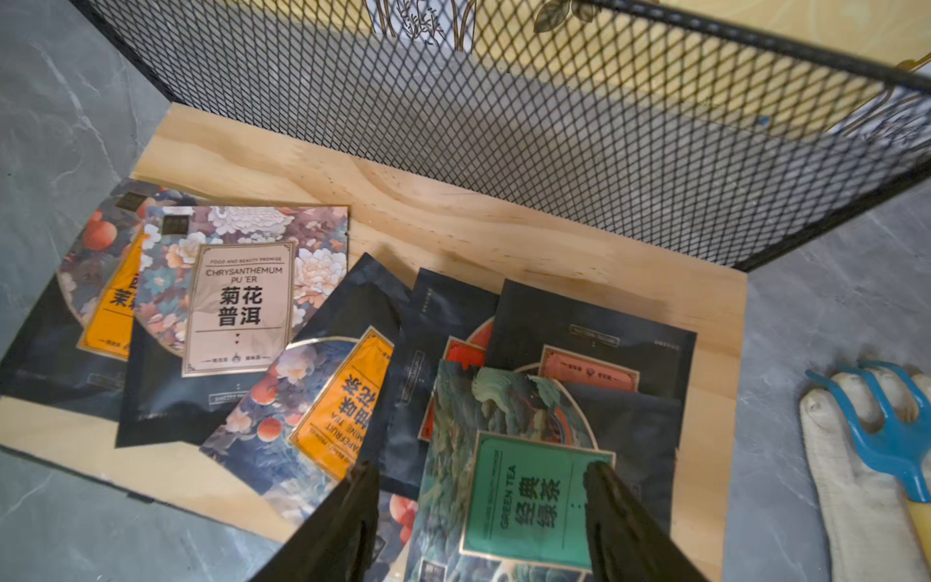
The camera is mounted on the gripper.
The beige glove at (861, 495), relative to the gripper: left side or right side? Right.
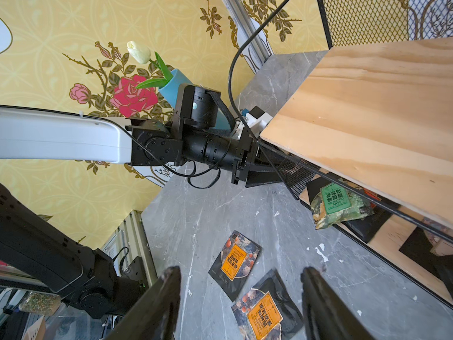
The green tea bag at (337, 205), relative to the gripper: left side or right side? Right.
